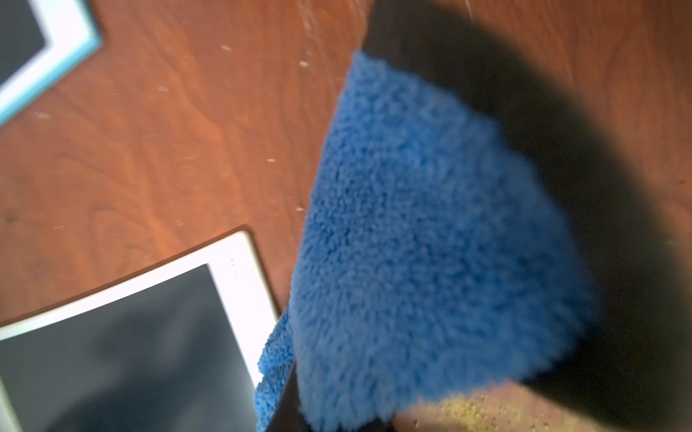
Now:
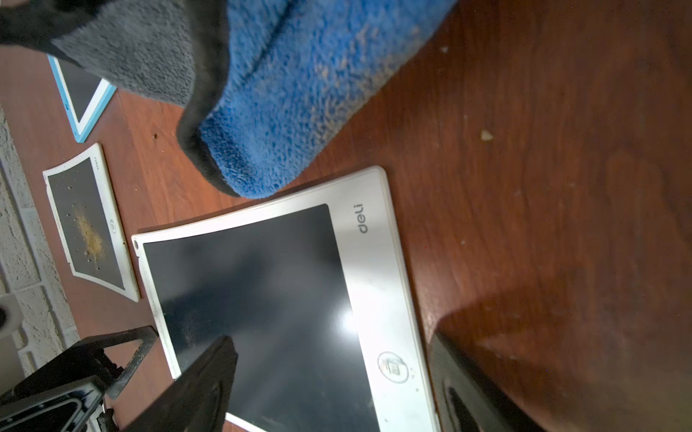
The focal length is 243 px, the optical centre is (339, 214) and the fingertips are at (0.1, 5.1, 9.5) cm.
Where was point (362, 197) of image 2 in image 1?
[233, 252]
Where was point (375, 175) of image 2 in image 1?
[242, 234]
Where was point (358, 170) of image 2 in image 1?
[229, 234]
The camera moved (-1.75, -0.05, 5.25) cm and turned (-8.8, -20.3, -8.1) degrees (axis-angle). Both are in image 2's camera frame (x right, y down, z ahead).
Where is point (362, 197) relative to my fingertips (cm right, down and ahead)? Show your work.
Same point in image 1: (233, 252)
Lens distortion: small
Corrected for the turn = (233, 252) rotated by (8.8, 20.3, 8.1) degrees = (324, 204)
Disparity in x = 324 − 362 = -38 px
Pixels from centre = 324 − 339 = -15 px
Depth = (focal length × move right − pixels from centre × move ahead) ÷ disparity = (243 × (-1.75) − (-15) × 5.25) ÷ (-38) = (-425.25 − (-78.75)) ÷ (-38) = -346.5 ÷ (-38) = 9.1 cm
Right of the camera = (x − centre x) × depth ÷ focal length = (362 − 339) × 9.1 ÷ 243 = 0.9 cm
Down from the camera = (y − centre y) × depth ÷ focal length = (197 − 214) × 9.1 ÷ 243 = -0.6 cm
Offset = (right, down, depth) − fingertips = (0.9, -0.6, 9.1) − (0.1, 5.1, 9.5) = (0.8, -5.7, -0.4) cm
Between the fingers? no
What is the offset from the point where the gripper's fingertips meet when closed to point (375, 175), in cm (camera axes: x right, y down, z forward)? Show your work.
Same point in image 1: (242, 234)
Lens distortion: small
Corrected for the turn = (242, 234) rotated by (8.8, 20.3, 8.1) degrees = (333, 189)
Disparity in x = 333 − 375 = -42 px
Pixels from centre = 333 − 339 = -6 px
Depth = (focal length × move right − pixels from centre × move ahead) ÷ disparity = (243 × (-1.75) − (-6) × 5.25) ÷ (-42) = (-425.25 − (-31.5)) ÷ (-42) = -393.75 ÷ (-42) = 9.4 cm
Right of the camera = (x − centre x) × depth ÷ focal length = (375 − 339) × 9.4 ÷ 243 = 1.4 cm
Down from the camera = (y − centre y) × depth ÷ focal length = (175 − 214) × 9.4 ÷ 243 = -1.5 cm
Offset = (right, down, depth) − fingertips = (1.4, -1.5, 9.4) − (0.1, 5.1, 9.5) = (1.3, -6.6, -0.1) cm
Between the fingers? no
